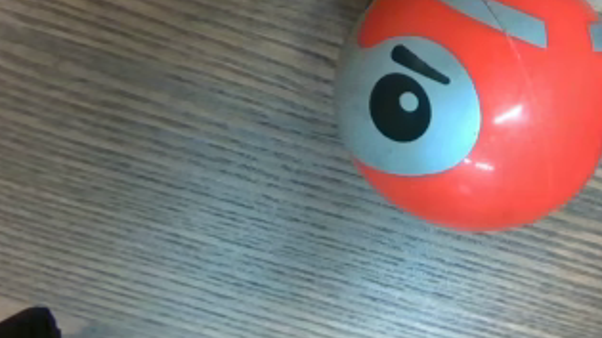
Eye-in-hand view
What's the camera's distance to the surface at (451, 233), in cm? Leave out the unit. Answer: 18.0
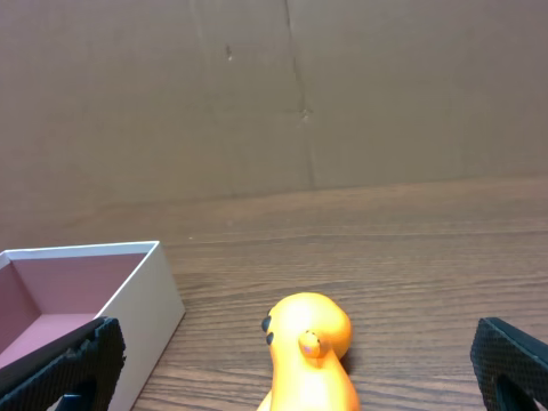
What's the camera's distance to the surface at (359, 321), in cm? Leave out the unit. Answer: 34.7
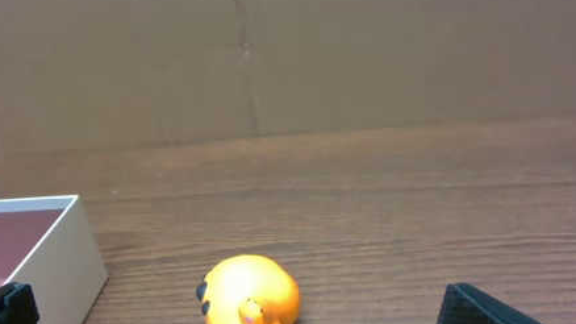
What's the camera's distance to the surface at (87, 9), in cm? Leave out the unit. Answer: 55.8
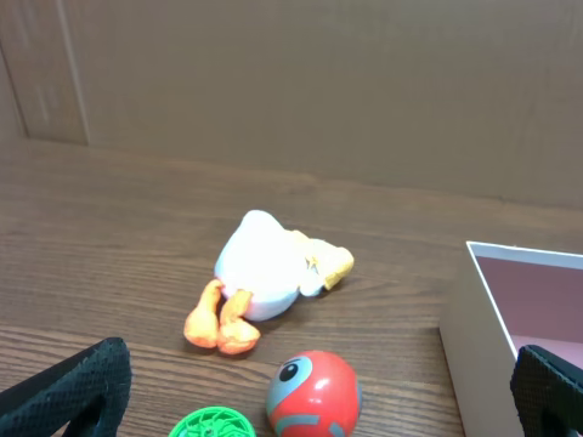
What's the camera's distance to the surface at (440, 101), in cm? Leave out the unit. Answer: 52.4
